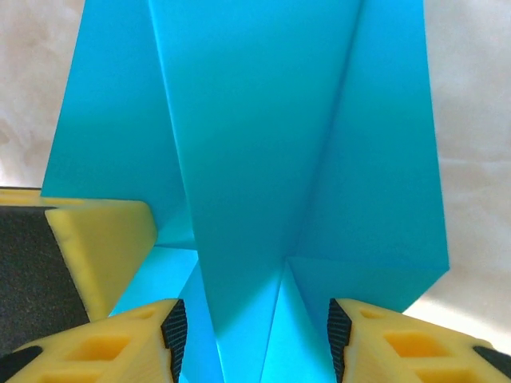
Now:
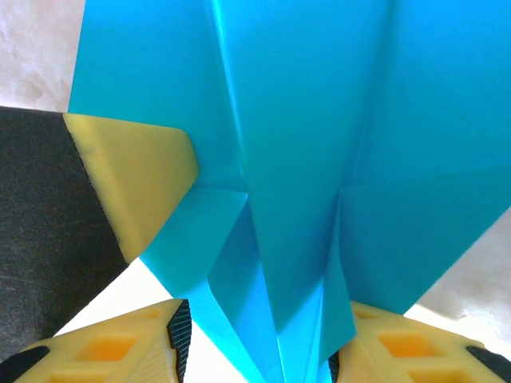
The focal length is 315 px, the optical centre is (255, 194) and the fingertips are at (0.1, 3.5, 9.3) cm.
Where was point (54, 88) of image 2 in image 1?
[22, 137]
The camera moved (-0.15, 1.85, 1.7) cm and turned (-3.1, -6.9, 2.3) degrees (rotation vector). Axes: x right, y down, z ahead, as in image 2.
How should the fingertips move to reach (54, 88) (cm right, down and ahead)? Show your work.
Same point in image 1: (22, 137)
Lens distortion: small
Corrected for the turn = (22, 137) rotated by (3.1, 6.9, -2.3) degrees = (72, 132)
Shift in y = 132 - 88 = 44 px
Pixels from centre = 132 - 194 = -62 px
Depth = (focal length · move down - pixels from centre · move ahead) / shift = (315 · 1.85 - (-62) · 1.7) / 44 = (582.75 - (-105.4)) / 44 = 688.15 / 44 = 15.6 cm
Right of the camera ≈ -10.1 cm
Down from the camera ≈ -5.3 cm
Offset = (right, down, depth) - fingertips = (-10.1, -5.3, 15.6) - (0.1, 3.5, 9.3) = (-10.2, -8.8, 6.3) cm
Between the fingers? no
